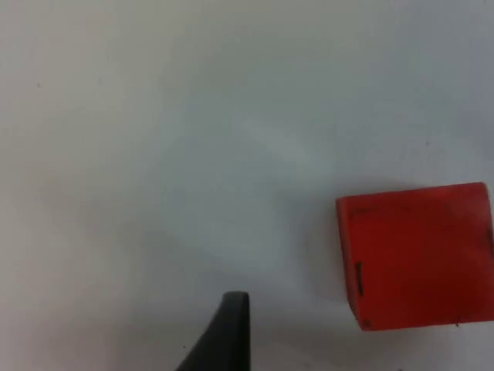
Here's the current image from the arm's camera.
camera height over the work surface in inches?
The camera is at 8.8 inches.
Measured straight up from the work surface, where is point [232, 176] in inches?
It's 0.0 inches up.
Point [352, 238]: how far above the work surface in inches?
Its height is 1.9 inches.
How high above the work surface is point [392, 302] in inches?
Its height is 2.0 inches.
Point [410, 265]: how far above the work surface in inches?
Its height is 2.0 inches.
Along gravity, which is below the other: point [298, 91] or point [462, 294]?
It's point [298, 91].
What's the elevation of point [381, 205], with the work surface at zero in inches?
Its height is 1.9 inches.
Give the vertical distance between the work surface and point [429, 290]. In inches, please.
Its height is 2.0 inches.
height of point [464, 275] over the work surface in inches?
Its height is 2.0 inches.
